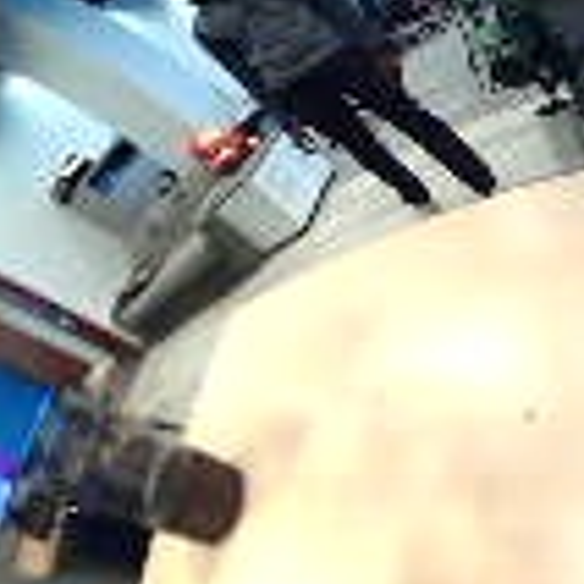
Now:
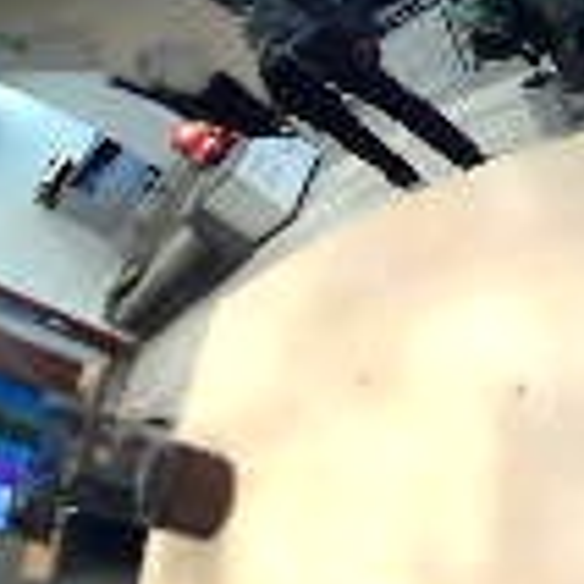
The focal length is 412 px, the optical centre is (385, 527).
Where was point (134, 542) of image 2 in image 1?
[140, 544]
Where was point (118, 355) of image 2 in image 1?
[124, 357]
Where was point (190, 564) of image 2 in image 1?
[195, 569]
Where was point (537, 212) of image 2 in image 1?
[548, 243]
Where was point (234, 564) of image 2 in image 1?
[239, 571]
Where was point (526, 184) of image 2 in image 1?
[535, 217]
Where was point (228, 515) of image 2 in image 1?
[236, 522]
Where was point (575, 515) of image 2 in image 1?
[574, 538]
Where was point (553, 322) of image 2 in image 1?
[560, 352]
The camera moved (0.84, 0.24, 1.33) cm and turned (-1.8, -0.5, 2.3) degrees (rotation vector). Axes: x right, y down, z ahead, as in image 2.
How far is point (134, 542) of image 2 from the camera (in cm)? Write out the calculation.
Same point in image 1: (140, 544)
Lens distortion: too large to triangulate
Depth by eye ≈ 199.9 cm
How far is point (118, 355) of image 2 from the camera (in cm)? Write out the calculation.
Same point in image 1: (124, 357)
Lens distortion: too large to triangulate
Depth by eye ≈ 365.6 cm
